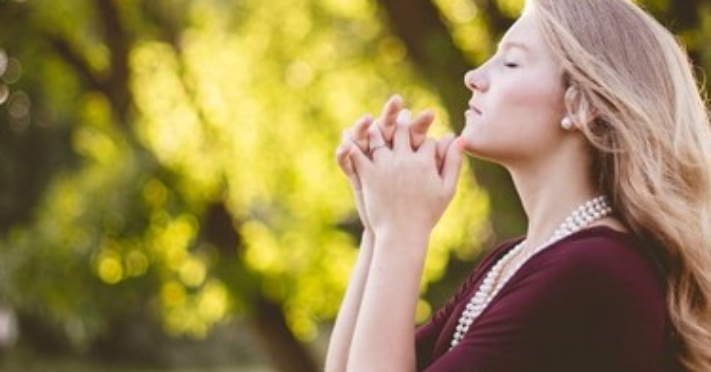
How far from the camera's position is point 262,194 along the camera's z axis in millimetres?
9833

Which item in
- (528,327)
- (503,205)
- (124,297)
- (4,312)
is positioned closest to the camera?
(528,327)

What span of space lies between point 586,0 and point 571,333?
62cm

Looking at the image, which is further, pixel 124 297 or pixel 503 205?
pixel 124 297

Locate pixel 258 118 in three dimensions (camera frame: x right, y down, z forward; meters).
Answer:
(-0.87, -0.61, 9.98)

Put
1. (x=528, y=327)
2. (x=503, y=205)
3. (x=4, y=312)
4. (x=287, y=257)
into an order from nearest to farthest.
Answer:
(x=528, y=327)
(x=503, y=205)
(x=287, y=257)
(x=4, y=312)

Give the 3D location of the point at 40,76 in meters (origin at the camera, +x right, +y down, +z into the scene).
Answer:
(-2.15, -0.75, 7.59)

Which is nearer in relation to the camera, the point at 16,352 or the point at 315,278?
the point at 315,278

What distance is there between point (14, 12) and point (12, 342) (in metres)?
21.4

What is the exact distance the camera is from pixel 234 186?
9361 mm

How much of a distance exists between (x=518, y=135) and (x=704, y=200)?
34 centimetres

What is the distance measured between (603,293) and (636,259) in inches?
4.3

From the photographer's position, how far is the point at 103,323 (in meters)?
7.62

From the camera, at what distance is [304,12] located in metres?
9.96

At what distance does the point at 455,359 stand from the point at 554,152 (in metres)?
0.46

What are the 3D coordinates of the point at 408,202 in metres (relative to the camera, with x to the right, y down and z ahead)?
(0.09, 0.03, 1.82)

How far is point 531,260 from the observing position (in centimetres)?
173

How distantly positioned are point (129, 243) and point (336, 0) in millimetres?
3631

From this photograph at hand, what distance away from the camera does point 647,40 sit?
1.88 meters

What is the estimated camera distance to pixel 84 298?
719cm

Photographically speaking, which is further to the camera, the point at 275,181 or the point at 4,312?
the point at 4,312

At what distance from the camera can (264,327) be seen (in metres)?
7.65

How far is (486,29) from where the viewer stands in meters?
7.37
